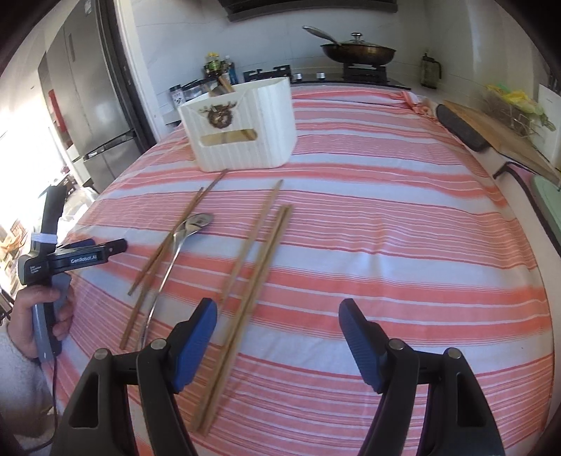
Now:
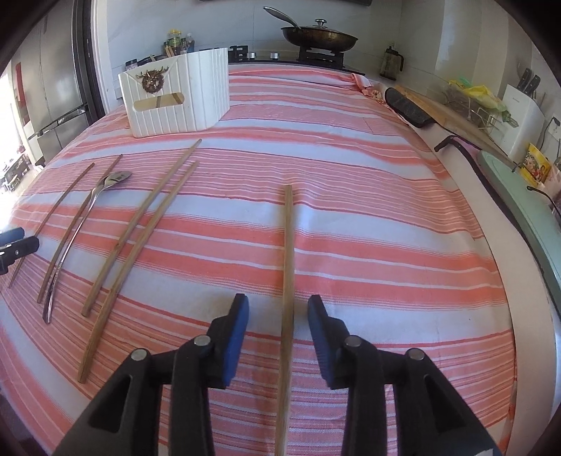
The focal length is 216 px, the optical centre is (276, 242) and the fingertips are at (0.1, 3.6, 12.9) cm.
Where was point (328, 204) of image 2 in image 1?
[416, 252]
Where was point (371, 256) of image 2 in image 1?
[453, 300]
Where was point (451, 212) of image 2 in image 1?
[511, 246]
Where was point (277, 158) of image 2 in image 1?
[362, 201]
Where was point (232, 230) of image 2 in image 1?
[338, 283]
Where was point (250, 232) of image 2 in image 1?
[355, 285]
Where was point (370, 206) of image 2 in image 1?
[450, 250]
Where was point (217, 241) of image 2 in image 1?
[327, 295]
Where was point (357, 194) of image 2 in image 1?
[438, 238]
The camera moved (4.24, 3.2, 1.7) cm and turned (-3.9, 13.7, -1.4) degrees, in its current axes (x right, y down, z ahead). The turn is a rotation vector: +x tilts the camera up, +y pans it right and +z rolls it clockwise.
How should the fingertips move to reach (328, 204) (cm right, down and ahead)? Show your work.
Same point in image 1: (416, 252)
Lens distortion: too large to triangulate
Depth by eye ≈ 18.0 cm
Right of the camera = (x − centre x) × depth ÷ focal length = (328 − 276) × 18.0 ÷ 216 = 4.3 cm
Down from the camera = (y − centre y) × depth ÷ focal length = (204 − 242) × 18.0 ÷ 216 = -3.2 cm
Offset = (right, down, depth) − fingertips = (4.3, -3.2, 18.0) − (0.1, 3.6, 12.9) = (4.2, -6.8, 5.1) cm
Between the fingers? no
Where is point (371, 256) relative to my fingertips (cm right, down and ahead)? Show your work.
Same point in image 1: (453, 300)
Lens distortion: too large to triangulate
Depth by eye ≈ 14.9 cm
Right of the camera ≈ 7.0 cm
Down from the camera ≈ 1.0 cm
Offset = (right, down, depth) − fingertips = (7.0, 1.0, 14.9) − (0.1, 3.6, 12.9) = (6.9, -2.6, 2.0) cm
Between the fingers? no
